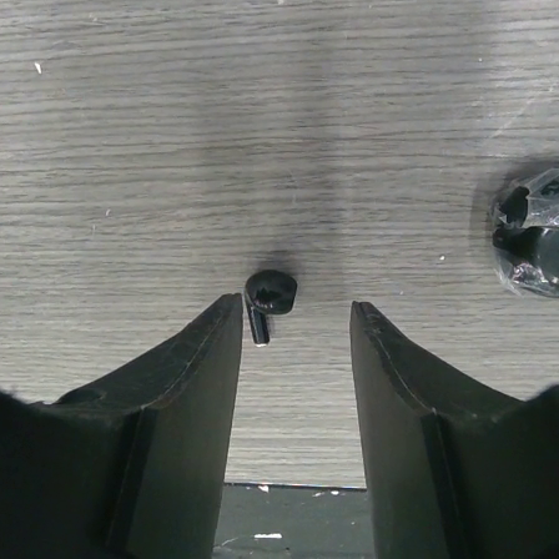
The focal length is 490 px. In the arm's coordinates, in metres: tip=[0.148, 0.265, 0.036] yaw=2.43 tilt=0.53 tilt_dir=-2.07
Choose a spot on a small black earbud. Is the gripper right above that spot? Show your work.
Small black earbud: at (270, 290)
Spot straight below the gripper: (304, 285)
Offset right in the picture ≈ -0.011 m
Offset up in the picture ≈ 0.001 m
Picture right, in the arm's axes = (cos(yaw), sin(yaw)) = (cos(2.43), sin(2.43)) = (-0.757, 0.653)
Picture up, in the arm's axes = (-sin(yaw), cos(yaw)) = (-0.653, -0.757)
Move = offset right × picture right + offset up × picture up = -0.011 × (-0.757, 0.653) + 0.001 × (-0.653, -0.757) = (0.008, -0.008) m
New position = tip + move = (0.148, 0.265) + (0.008, -0.008) = (0.156, 0.257) m
Distance to move = √(0.008² + (-0.008)²) = 0.011 m
Lined up (within 0.02 m)? 0.011 < 0.02, so yes
